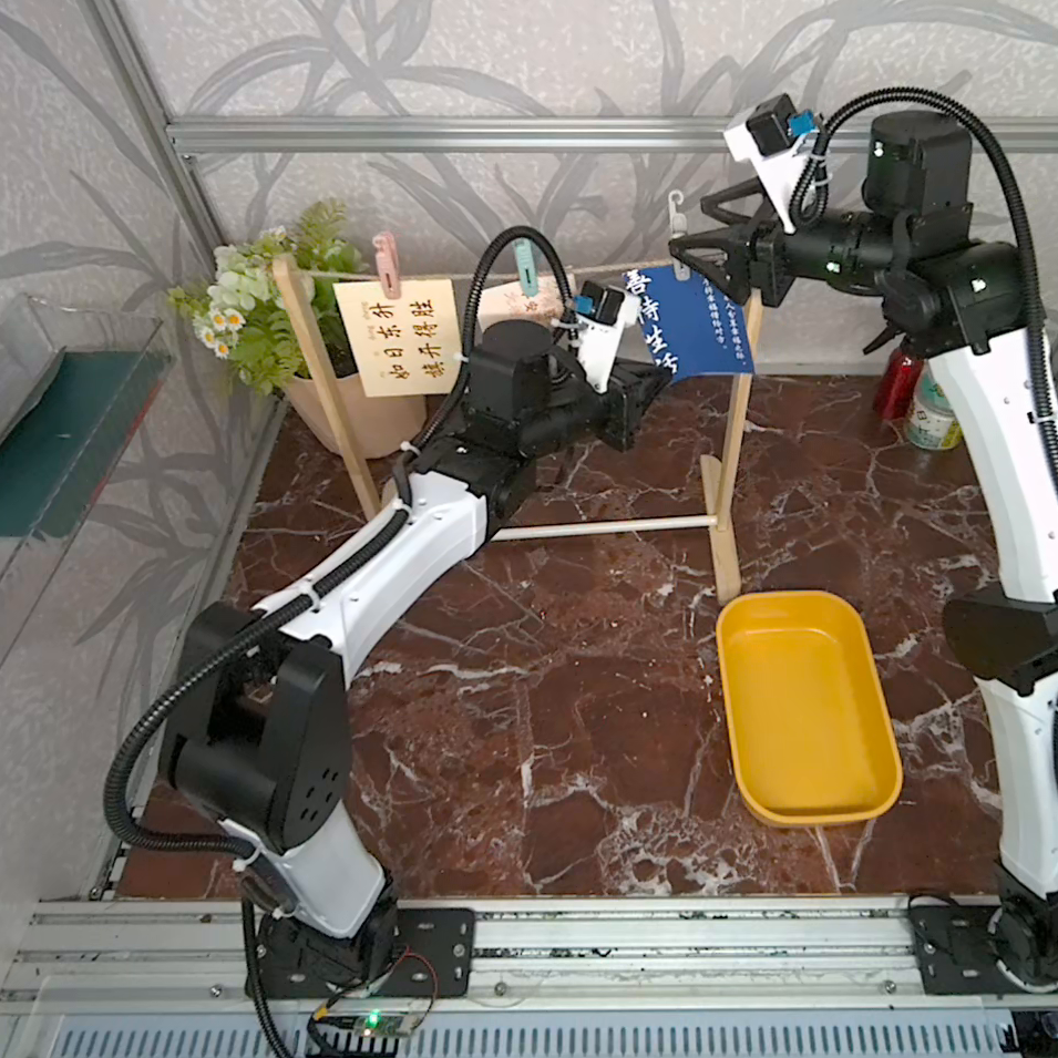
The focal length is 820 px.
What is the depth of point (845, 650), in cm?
93.7
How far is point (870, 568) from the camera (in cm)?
101.7
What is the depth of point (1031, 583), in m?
0.540
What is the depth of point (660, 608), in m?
0.979
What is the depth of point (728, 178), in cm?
103.2
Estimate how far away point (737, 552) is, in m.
1.017
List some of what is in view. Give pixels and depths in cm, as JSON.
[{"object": "yellow plastic tray", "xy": [804, 653], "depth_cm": 94.5}]
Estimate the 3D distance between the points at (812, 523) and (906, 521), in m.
0.122
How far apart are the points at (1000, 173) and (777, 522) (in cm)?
58.2
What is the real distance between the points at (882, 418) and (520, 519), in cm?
54.2
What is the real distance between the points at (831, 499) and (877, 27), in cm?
56.3
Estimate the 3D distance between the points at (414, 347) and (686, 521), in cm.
45.0
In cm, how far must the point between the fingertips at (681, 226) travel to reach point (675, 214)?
1.2
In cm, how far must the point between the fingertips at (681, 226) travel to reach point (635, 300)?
7.6
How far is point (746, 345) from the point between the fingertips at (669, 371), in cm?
8.2
